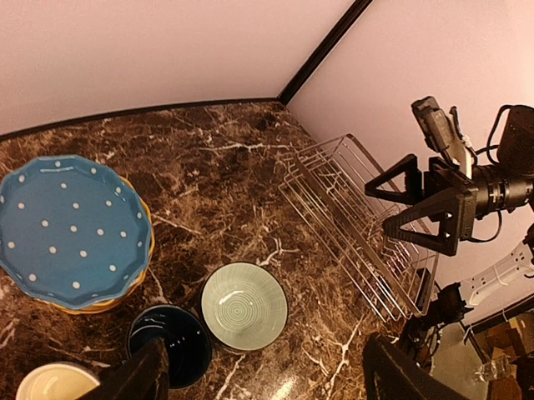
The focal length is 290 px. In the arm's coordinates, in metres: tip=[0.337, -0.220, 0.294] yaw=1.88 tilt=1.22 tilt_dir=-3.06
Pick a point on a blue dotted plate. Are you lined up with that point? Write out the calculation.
Blue dotted plate: at (75, 224)
Spot straight below the gripper: (143, 383)
Offset right in the image: about -0.122 m
Offset up in the image: about 0.146 m
Image right, in the arm's axes = (cos(yaw), sin(yaw)) = (cos(1.88), sin(1.88)) = (-0.304, 0.953)
Image up, in the arm's axes = (-sin(yaw), cos(yaw)) = (-0.953, -0.304)
Move = offset right * image right + offset up * image up = -0.122 * (-0.304, 0.953) + 0.146 * (-0.953, -0.304) = (-0.102, -0.161) m
New position = tip + move = (0.337, -0.220) + (-0.102, -0.161) = (0.235, -0.381) m
Distance to move = sqrt((-0.102)^2 + (-0.161)^2) = 0.191 m
Lined up (within 0.02 m)? 0.191 >= 0.02, so no
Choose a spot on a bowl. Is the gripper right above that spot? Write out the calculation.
Bowl: at (188, 343)
Spot straight below the gripper: (143, 383)
Offset right in the image: about 0.037 m
Offset up in the image: about 0.052 m
Image right, in the arm's axes = (cos(yaw), sin(yaw)) = (cos(1.88), sin(1.88)) = (-0.304, 0.953)
Image up, in the arm's axes = (-sin(yaw), cos(yaw)) = (-0.953, -0.304)
Move = offset right * image right + offset up * image up = 0.037 * (-0.304, 0.953) + 0.052 * (-0.953, -0.304) = (-0.061, 0.019) m
New position = tip + move = (0.337, -0.220) + (-0.061, 0.019) = (0.276, -0.201) m
Distance to move = sqrt((-0.061)^2 + 0.019^2) = 0.064 m
Lined up (within 0.02 m)? 0.064 >= 0.02, so no
